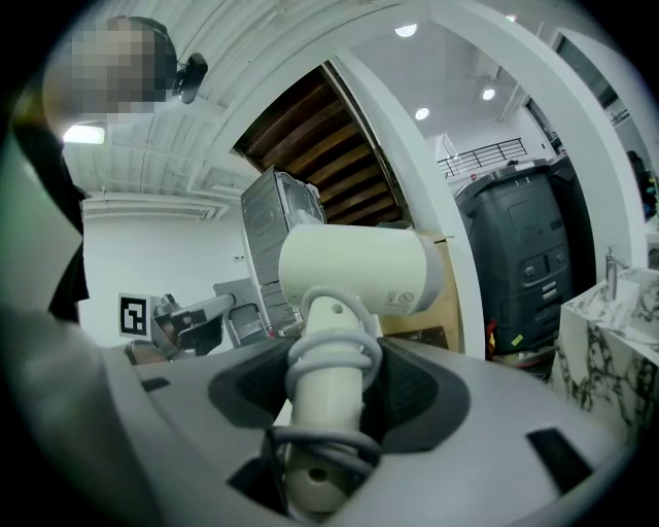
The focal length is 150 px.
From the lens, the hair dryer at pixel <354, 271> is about 0.3 feet away.
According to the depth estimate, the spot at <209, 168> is 4.5 feet from the camera.
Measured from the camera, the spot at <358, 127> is 4.2 feet away.
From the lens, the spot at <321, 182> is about 6.1 feet away.
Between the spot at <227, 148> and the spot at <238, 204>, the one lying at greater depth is the spot at <238, 204>.
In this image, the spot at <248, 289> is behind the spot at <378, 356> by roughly 7.6 feet.
